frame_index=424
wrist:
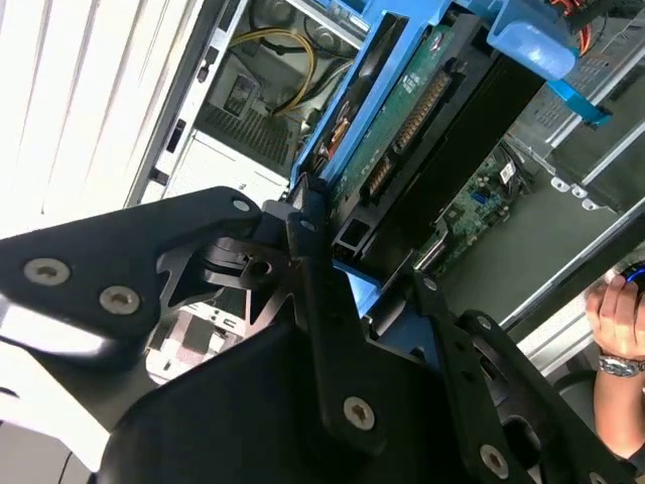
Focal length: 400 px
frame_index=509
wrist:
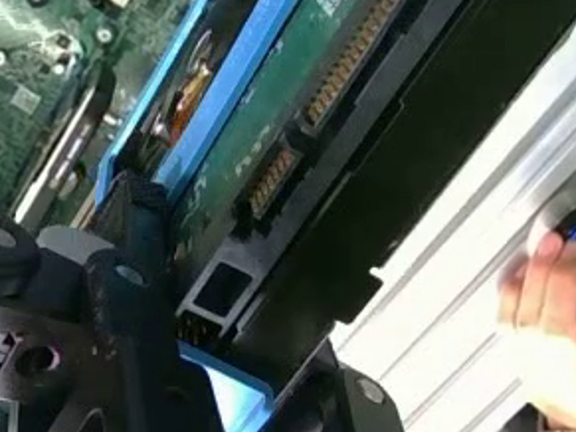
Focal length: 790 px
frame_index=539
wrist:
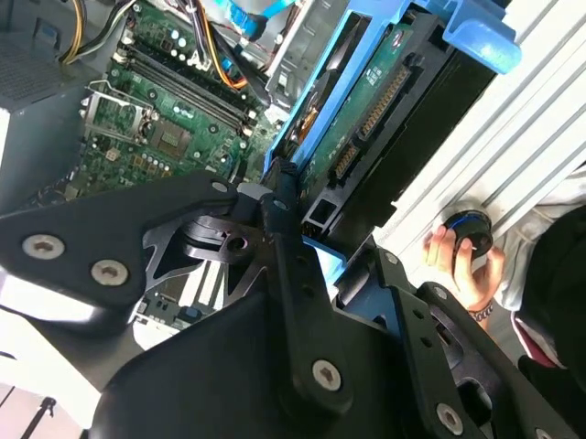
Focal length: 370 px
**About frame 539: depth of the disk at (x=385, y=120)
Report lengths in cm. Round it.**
11 centimeters

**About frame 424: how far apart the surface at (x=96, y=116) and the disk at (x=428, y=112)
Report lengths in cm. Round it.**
45 centimeters

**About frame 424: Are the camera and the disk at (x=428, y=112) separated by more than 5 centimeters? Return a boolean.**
True

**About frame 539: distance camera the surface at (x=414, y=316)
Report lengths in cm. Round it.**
9 centimeters

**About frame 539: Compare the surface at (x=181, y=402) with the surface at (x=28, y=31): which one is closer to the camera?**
The surface at (x=181, y=402)

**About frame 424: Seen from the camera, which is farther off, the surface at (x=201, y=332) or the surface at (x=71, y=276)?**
The surface at (x=201, y=332)

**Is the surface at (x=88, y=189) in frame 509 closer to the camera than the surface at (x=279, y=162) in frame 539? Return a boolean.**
False

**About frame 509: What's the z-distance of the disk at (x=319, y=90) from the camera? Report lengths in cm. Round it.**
12 centimeters

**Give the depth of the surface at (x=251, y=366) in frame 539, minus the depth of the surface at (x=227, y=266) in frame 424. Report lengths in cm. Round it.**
-4 centimeters

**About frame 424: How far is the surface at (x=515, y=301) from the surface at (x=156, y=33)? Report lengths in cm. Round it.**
44 centimeters

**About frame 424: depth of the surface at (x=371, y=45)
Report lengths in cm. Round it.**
17 centimeters

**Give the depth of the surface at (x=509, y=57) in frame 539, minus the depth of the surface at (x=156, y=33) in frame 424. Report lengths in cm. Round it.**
-31 centimeters

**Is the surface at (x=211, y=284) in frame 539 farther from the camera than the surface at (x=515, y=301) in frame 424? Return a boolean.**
True

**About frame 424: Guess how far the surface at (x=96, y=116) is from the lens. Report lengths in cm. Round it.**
44 centimeters

